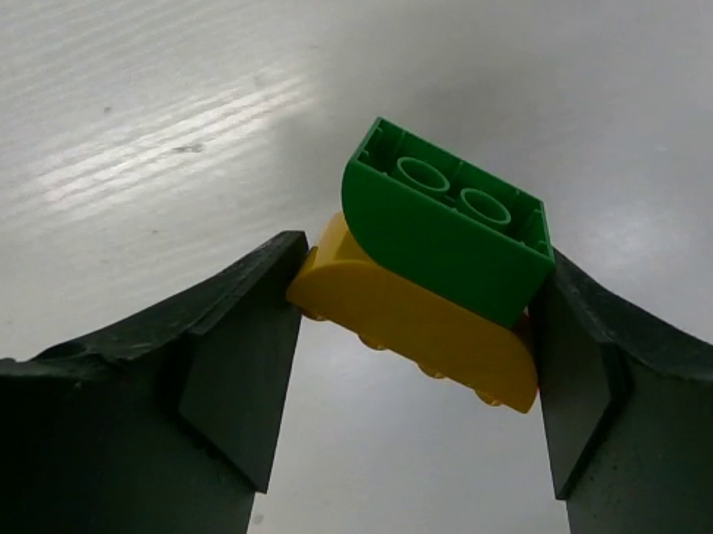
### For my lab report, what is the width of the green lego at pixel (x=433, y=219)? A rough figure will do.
Approximately 4 cm.

